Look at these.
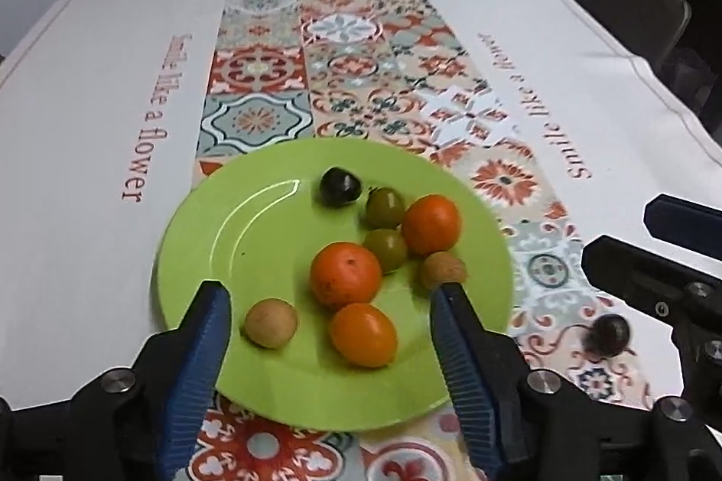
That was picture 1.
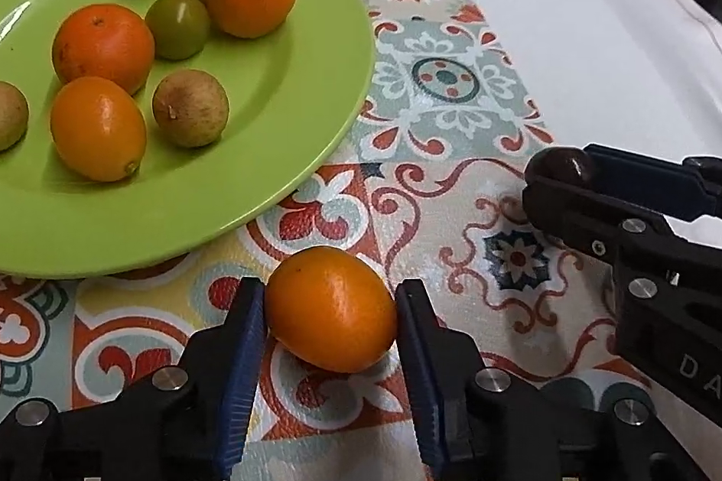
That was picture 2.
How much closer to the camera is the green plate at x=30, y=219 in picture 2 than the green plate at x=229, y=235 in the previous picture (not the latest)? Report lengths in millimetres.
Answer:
176 millimeters.
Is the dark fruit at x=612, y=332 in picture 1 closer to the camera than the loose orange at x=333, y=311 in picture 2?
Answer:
No.
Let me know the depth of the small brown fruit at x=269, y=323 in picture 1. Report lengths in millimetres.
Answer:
238 millimeters.
